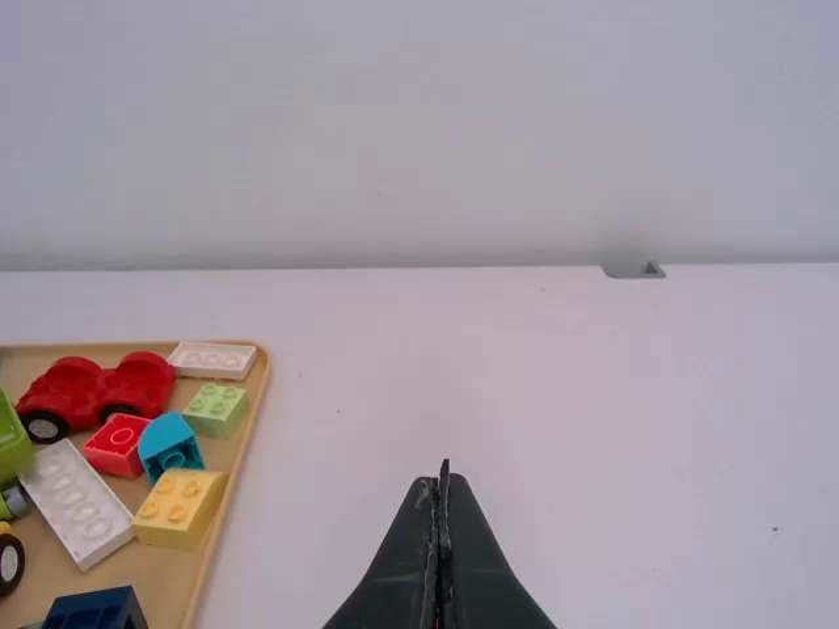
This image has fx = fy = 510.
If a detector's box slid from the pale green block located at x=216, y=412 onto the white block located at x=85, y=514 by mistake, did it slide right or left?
left

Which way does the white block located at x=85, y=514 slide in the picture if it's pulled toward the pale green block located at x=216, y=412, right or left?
right

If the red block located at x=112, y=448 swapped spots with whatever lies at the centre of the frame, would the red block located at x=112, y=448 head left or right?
right

